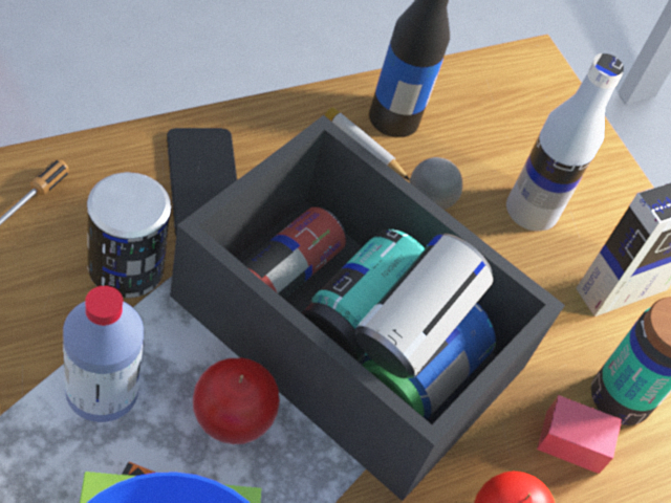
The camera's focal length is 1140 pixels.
> I want to know how far the ball at (438, 181) is from the camera. Answer in a sentence.
Its depth is about 1195 millimeters.
> camera to the bottle at (564, 149) distance pls
Tell me briefly.
Estimated at 1140 millimeters.
> What's the distance between the screwdriver at (38, 188) and the block at (579, 434)? Tell me briefly.
About 581 millimeters, straight-line.
> camera to point (543, 436) distance pls
Tell me briefly.
Close to 1087 millimeters.
> For this image, determine the depth of point (224, 462). Tell me briefly.
Around 1032 millimeters.
